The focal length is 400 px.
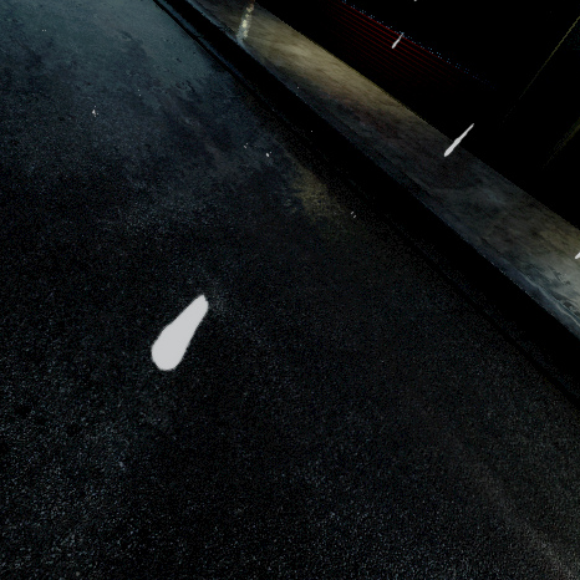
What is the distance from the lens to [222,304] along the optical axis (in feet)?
9.12

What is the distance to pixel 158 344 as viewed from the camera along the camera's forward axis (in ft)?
1.15

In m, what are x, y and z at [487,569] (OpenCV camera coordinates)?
(1.02, 1.44, 2.21)

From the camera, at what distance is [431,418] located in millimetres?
2774

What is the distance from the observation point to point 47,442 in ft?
5.92

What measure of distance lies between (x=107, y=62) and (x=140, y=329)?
4.31 meters

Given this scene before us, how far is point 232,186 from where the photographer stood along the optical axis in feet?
12.8

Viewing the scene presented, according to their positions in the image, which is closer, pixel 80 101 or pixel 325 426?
pixel 325 426

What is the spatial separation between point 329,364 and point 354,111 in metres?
4.86

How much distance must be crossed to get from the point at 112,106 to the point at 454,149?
5.30 meters

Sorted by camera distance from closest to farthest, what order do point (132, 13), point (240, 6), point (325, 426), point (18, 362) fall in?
point (18, 362), point (325, 426), point (132, 13), point (240, 6)

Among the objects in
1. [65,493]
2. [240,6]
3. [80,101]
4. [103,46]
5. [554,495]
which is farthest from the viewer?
[240,6]

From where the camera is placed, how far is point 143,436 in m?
1.99

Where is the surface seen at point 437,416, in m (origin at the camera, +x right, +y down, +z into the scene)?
(0.99, 0.85, 2.81)

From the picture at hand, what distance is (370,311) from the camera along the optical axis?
332cm

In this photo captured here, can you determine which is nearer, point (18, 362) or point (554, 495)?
point (18, 362)

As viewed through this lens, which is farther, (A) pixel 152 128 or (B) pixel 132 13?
(B) pixel 132 13

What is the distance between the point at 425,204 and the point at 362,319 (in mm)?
2026

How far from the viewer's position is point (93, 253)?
266cm

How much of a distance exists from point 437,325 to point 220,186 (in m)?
2.37

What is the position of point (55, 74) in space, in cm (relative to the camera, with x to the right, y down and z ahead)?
(-264, -243, 421)

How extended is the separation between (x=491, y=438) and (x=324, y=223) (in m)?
2.30

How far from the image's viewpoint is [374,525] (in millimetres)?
2131
